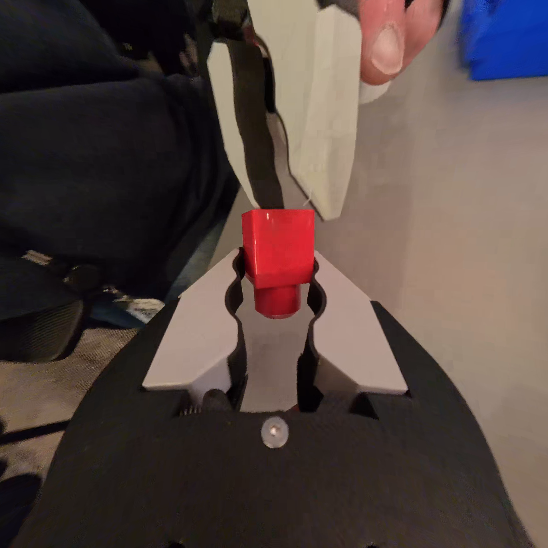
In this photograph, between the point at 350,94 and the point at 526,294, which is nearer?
the point at 350,94

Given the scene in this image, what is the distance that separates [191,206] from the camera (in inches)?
12.72

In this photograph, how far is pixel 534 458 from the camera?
16.6 cm

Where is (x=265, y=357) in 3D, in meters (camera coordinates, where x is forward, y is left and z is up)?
(0.231, 0.008, -0.084)

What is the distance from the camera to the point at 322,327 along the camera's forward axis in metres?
0.08

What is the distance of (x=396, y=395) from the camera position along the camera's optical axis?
0.06m

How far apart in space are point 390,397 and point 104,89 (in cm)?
31.5

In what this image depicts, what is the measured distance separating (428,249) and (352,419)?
0.24m

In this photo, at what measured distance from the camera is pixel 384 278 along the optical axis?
236 millimetres

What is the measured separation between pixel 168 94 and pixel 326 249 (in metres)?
0.30

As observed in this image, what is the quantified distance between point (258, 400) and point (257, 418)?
0.617 feet

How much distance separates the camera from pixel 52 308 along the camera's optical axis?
0.750ft

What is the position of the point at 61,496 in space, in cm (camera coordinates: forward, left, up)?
(4.4, 4.0, -4.2)

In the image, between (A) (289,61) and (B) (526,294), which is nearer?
(A) (289,61)

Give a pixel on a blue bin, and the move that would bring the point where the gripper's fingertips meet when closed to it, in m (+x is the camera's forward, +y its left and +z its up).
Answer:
(504,38), offset (0.107, -0.260, 0.251)

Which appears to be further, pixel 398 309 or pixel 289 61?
pixel 398 309

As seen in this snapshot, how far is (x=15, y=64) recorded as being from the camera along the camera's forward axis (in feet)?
0.54

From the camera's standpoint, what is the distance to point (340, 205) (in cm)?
8.5
